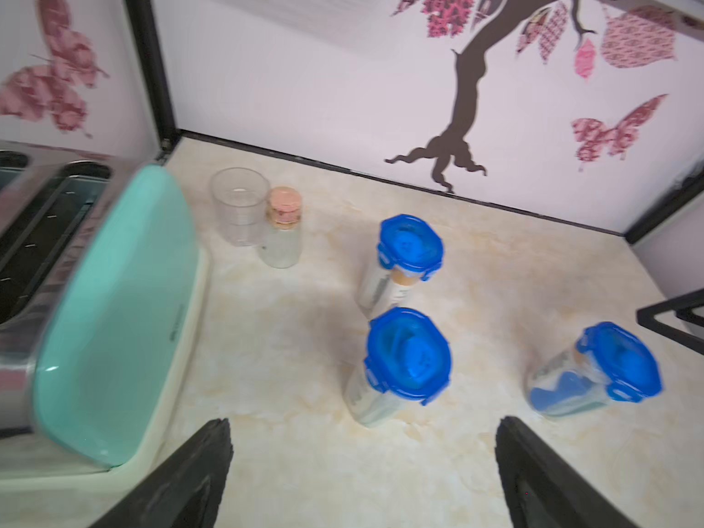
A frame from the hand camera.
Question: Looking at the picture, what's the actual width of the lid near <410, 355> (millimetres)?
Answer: 84

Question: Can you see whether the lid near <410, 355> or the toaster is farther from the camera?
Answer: lid

